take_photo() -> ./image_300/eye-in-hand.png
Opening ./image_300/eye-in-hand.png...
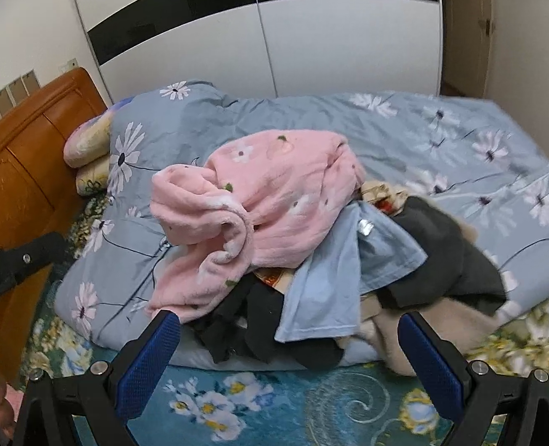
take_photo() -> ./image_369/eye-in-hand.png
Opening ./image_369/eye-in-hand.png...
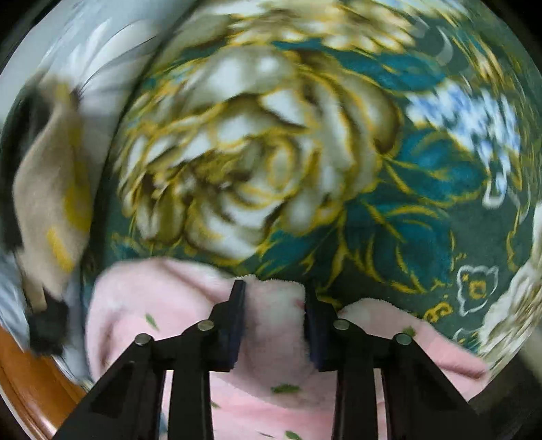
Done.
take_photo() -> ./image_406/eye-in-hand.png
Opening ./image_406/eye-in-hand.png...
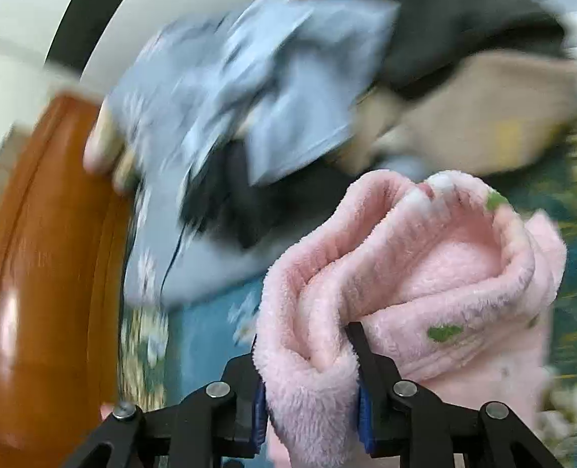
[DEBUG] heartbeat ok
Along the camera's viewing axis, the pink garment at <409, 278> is 121 mm out.
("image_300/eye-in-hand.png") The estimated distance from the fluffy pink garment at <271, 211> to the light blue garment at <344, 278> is 120 mm.
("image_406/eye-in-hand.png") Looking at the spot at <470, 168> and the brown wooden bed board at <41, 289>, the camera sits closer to the spot at <470, 168>.
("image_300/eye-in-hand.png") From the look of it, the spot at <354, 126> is 778 mm from the camera.
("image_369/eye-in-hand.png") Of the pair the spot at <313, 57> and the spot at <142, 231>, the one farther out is the spot at <142, 231>.
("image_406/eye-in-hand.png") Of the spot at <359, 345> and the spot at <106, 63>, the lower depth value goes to the spot at <359, 345>.
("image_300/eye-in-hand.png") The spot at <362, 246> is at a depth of 314 mm.
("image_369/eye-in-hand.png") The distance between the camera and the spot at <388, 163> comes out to 99 mm.
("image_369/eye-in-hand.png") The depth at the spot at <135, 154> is 139 mm.
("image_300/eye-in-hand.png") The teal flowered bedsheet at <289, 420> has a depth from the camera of 339 mm.
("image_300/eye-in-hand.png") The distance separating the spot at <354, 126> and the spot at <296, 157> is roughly 565 mm.
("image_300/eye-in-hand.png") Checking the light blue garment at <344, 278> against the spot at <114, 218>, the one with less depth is the light blue garment at <344, 278>.
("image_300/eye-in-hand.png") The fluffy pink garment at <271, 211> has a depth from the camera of 313 mm.
